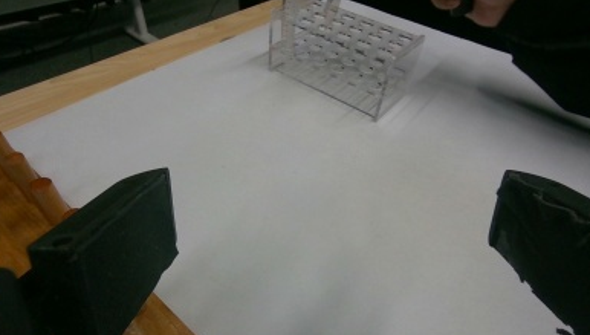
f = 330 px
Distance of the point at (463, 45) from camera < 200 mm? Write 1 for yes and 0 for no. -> 0
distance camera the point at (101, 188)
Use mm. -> Approximately 263 mm
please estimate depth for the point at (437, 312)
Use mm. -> Approximately 215 mm
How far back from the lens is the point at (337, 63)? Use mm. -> Approximately 357 mm
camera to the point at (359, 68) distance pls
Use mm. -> Approximately 338 mm
